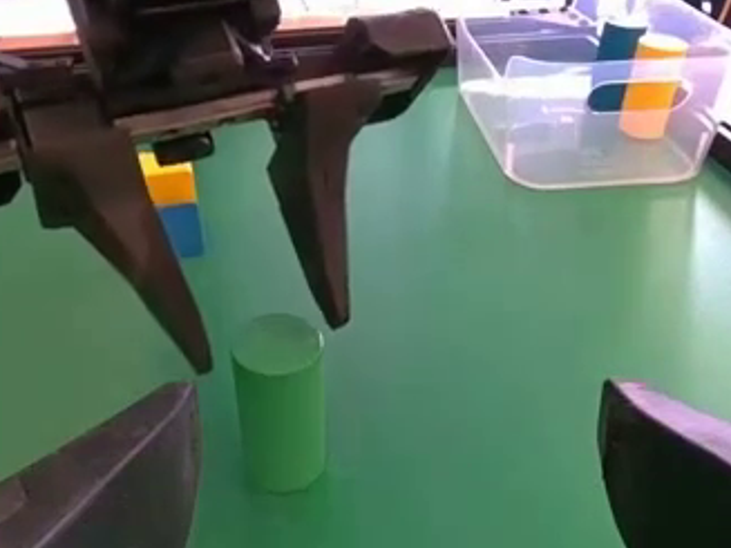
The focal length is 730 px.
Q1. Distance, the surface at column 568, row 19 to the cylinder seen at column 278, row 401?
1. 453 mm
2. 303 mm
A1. 1

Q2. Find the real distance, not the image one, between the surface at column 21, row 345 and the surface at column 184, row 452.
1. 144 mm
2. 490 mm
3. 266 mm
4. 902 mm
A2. 3

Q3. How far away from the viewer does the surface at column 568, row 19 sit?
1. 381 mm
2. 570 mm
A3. 2

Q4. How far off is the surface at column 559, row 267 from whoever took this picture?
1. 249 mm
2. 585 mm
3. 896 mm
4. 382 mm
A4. 4

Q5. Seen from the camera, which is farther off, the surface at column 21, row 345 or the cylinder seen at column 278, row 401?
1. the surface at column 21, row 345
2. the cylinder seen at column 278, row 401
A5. 1

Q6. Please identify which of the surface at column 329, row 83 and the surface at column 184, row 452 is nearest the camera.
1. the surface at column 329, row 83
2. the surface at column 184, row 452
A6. 2

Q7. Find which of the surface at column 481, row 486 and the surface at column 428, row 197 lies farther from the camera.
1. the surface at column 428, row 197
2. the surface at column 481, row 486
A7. 1

